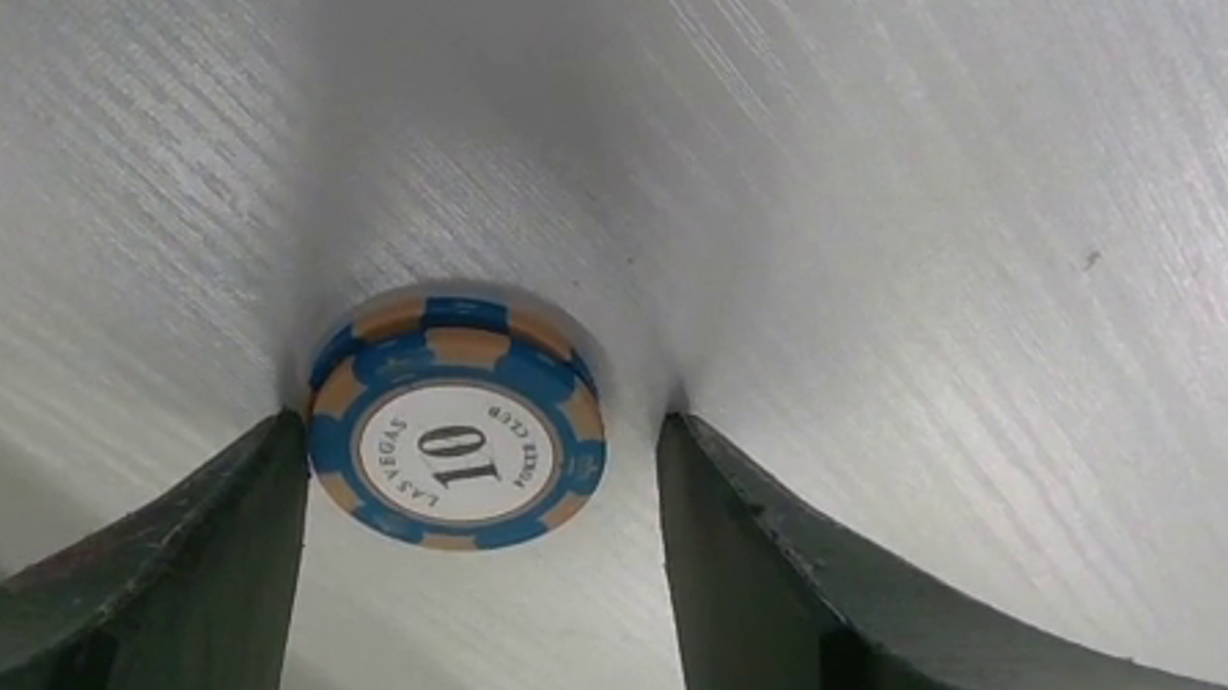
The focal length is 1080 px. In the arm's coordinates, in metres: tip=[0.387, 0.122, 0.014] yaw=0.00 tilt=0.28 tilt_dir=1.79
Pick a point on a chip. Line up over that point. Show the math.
Chip: at (451, 405)
Where the gripper would land: (483, 436)
Error right in the picture ≈ -0.003 m
Error up in the picture ≈ 0.015 m
Picture right, in the arm's axes = (cos(yaw), sin(yaw)) = (cos(0.00), sin(0.00)) = (1.000, 0.000)
Picture up, in the arm's axes = (-sin(yaw), cos(yaw)) = (0.000, 1.000)
Move = error right × picture right + error up × picture up = -0.003 × (1.000, 0.000) + 0.015 × (0.000, 1.000) = (-0.003, 0.015) m
New position = tip + move = (0.387, 0.122) + (-0.003, 0.015) = (0.384, 0.137) m
Length of the move = √((-0.003)² + 0.015²) = 0.015 m
Lined up before the move (within 0.02 m)? 0.015 < 0.02, so yes
